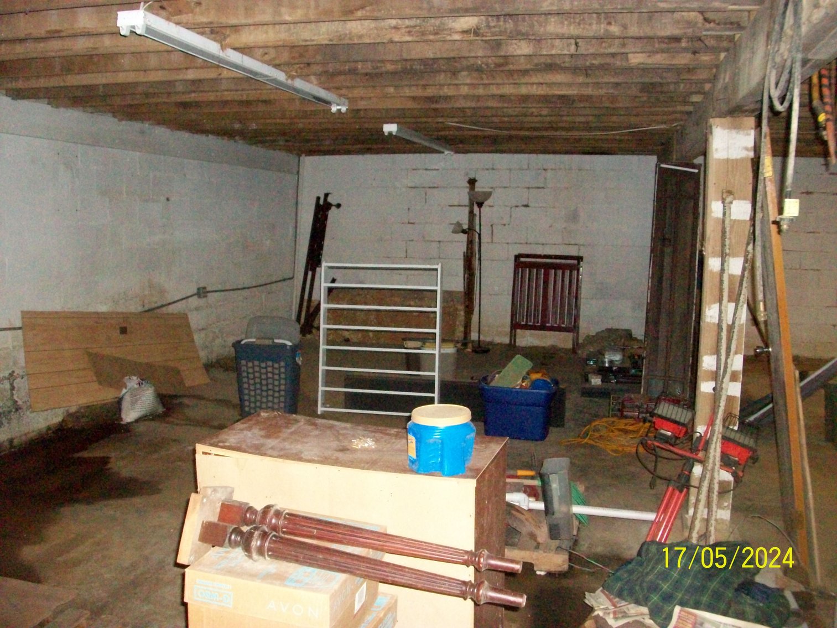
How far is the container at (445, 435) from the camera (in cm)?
197.2
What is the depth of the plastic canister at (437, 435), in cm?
197.2
